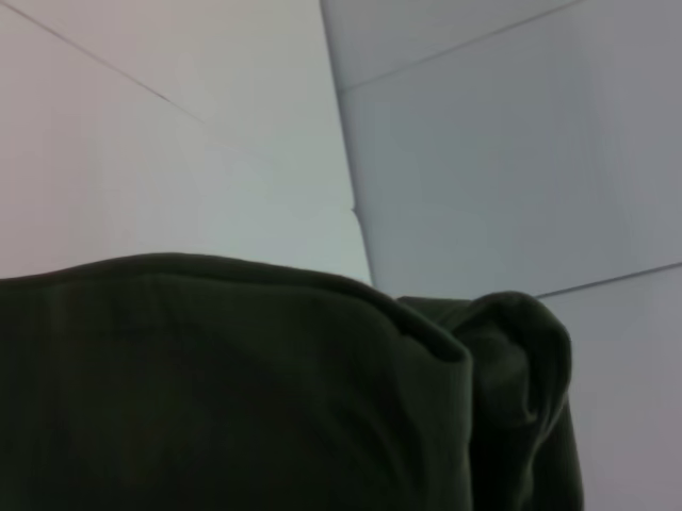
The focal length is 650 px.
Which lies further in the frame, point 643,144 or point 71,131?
point 643,144

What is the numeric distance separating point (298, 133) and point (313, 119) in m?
0.076

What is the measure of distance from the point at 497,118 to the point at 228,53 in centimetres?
40.6

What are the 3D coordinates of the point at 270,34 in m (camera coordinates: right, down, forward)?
(-0.080, -0.281, 0.813)

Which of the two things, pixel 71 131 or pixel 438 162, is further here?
pixel 438 162

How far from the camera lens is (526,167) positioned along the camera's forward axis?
34.83 inches

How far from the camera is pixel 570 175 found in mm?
861

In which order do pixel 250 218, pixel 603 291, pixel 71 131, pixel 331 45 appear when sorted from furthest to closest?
pixel 331 45
pixel 603 291
pixel 250 218
pixel 71 131

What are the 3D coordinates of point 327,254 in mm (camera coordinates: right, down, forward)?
(-8, -6, 807)

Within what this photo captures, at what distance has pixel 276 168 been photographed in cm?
72.8

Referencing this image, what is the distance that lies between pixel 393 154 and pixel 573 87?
25.9cm

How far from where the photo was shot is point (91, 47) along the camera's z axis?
1.552ft

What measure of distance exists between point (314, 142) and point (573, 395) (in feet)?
1.534

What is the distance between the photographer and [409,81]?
0.970 m

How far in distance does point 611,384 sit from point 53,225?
0.686 meters

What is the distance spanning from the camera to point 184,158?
55.1 cm

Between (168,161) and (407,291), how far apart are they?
19.20 inches

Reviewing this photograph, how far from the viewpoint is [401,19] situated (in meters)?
0.985

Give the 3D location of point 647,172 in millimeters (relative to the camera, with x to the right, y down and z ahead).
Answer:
(393, -109, 824)

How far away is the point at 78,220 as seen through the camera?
41.4 centimetres

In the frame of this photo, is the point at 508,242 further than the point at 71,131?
Yes

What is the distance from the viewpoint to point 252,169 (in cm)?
66.8

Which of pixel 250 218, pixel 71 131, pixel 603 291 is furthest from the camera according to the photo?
pixel 603 291
